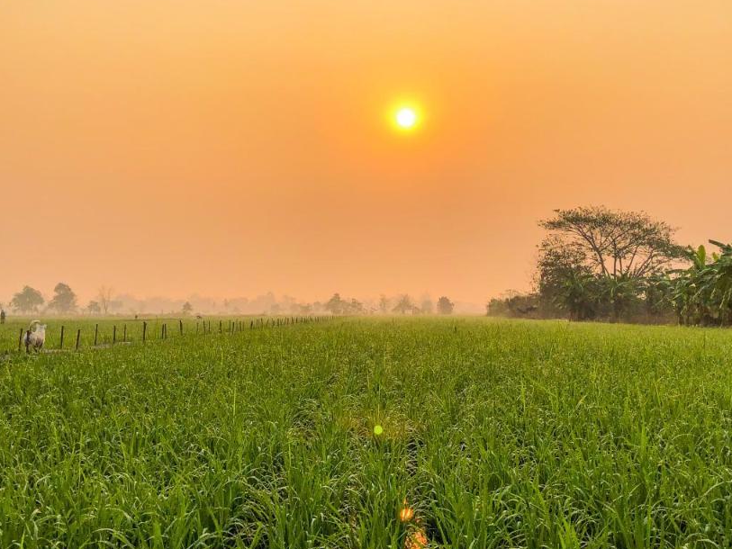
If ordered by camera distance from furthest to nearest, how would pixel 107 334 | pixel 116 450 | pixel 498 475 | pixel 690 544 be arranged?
pixel 107 334 → pixel 116 450 → pixel 498 475 → pixel 690 544

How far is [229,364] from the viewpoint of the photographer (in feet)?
36.2

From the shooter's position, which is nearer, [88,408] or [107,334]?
[88,408]

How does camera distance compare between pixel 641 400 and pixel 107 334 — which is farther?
pixel 107 334

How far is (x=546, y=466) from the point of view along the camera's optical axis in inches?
164

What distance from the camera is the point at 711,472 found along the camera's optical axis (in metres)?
3.90

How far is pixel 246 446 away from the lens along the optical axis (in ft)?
15.9

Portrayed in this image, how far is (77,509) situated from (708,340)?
53.2ft

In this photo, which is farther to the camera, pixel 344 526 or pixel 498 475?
pixel 498 475

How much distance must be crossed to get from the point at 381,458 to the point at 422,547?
1364 mm

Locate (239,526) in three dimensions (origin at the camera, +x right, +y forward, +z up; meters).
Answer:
(-0.91, 3.69, -1.85)

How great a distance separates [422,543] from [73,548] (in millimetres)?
2210

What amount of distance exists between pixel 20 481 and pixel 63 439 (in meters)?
1.57

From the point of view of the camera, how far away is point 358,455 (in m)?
4.76

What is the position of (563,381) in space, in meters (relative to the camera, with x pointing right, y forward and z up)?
(3.17, 7.77, -1.73)

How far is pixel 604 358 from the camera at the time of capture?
10498 millimetres

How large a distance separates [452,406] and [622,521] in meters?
3.64

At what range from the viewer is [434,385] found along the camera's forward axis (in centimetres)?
801

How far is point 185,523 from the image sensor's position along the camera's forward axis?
3.31 metres

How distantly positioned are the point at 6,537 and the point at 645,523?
399 cm

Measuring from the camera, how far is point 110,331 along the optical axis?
113 feet

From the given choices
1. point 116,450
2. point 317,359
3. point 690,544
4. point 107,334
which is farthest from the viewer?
point 107,334

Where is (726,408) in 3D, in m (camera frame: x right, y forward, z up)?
(4.56, 6.01, -1.70)
